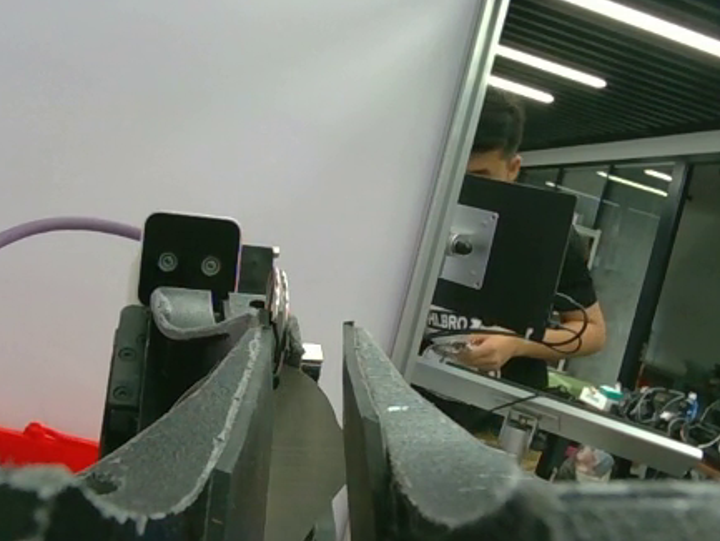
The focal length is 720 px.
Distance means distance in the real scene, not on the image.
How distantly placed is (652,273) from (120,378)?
5.409 m

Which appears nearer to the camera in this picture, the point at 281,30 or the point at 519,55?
the point at 281,30

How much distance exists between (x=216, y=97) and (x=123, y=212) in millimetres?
177

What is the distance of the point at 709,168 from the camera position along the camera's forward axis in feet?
16.957

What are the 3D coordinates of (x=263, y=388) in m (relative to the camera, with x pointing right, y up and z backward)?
(-0.016, -0.019, -0.117)

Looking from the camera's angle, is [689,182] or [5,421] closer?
[5,421]

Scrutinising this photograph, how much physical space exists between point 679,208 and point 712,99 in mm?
863

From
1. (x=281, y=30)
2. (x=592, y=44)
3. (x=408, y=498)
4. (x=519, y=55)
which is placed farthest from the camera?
(x=519, y=55)

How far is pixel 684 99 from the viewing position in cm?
470.0

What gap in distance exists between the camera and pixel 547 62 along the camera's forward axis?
466.6 cm

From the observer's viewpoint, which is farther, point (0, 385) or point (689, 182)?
point (689, 182)

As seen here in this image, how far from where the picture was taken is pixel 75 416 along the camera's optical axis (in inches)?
33.53

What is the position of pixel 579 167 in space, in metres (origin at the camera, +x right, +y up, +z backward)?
(1.719, 0.818, -5.759)

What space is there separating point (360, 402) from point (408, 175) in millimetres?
832

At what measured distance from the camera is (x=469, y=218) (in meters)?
1.071

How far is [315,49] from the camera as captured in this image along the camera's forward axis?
2.870ft

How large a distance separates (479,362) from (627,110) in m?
4.616

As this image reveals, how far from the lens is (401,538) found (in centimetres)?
6.0

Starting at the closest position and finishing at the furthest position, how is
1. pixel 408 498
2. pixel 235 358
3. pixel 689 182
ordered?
pixel 408 498, pixel 235 358, pixel 689 182

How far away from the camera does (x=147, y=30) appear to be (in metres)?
0.823

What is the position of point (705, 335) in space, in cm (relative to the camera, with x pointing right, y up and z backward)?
(223.0, -41.8, -479.1)

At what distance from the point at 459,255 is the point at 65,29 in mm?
617

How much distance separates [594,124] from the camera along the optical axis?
5418mm
